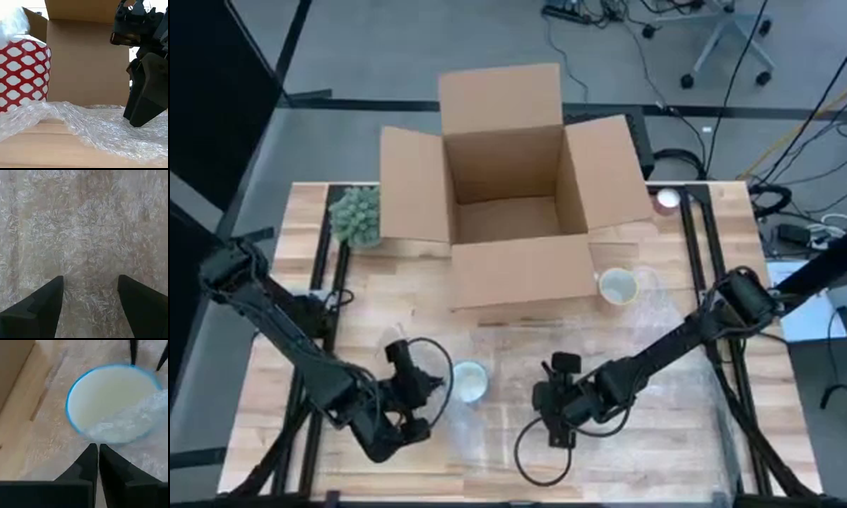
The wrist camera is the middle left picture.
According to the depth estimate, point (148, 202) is 13 centimetres from the camera.
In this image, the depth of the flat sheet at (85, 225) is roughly 12 centimetres.
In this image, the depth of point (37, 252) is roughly 12 centimetres.
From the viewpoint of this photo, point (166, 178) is 13 centimetres away.
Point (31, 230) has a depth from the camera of 12 centimetres.
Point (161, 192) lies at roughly 13 centimetres from the camera.
